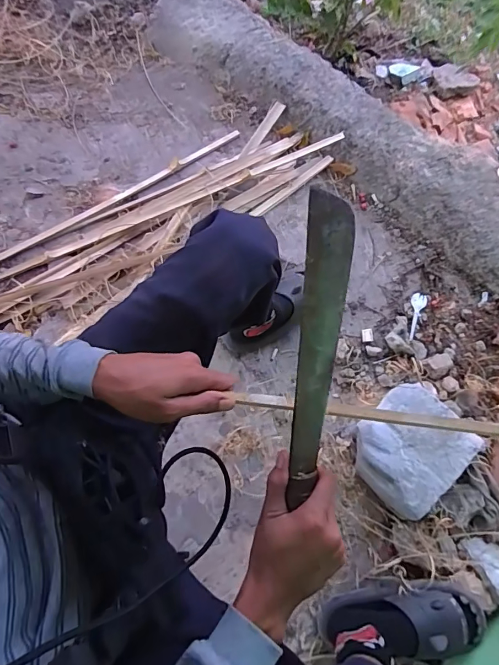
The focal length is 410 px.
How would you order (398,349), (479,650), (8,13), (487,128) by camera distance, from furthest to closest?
1. (487,128)
2. (8,13)
3. (398,349)
4. (479,650)

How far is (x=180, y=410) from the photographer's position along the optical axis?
1.314ft

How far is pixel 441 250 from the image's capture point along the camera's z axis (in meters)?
1.123

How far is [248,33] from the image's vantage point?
1227mm

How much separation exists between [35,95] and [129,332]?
114.3 cm

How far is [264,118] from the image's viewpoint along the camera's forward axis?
119.3 cm

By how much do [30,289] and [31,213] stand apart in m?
0.263

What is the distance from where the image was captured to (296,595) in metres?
0.413

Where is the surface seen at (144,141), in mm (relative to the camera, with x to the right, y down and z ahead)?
(-319, -580, 1213)

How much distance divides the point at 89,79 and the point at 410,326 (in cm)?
121.3

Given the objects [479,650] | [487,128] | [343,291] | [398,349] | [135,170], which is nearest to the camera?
[343,291]

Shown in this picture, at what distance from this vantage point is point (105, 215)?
1.092m

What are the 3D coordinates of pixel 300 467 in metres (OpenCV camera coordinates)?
(0.050, 0.134, 0.419)

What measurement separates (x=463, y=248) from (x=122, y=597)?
43.54 inches

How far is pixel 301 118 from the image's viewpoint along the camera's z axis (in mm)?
1188

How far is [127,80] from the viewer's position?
49.79 inches

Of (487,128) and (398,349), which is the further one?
(487,128)

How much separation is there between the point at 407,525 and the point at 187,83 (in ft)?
4.516

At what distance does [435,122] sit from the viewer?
168.8 cm

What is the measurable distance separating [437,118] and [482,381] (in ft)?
4.193

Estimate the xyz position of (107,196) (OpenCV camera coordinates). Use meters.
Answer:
(-0.401, -0.384, 1.129)

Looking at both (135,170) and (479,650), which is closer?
(479,650)
